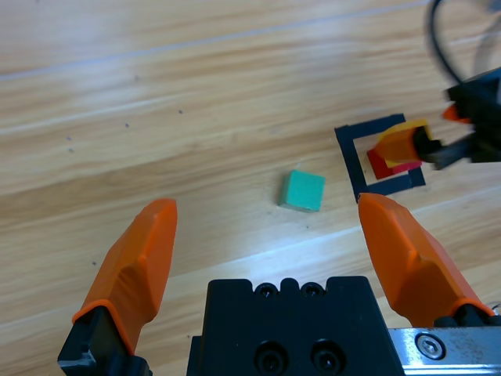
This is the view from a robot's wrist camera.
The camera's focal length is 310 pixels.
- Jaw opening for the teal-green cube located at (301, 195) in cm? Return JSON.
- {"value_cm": 4.5}
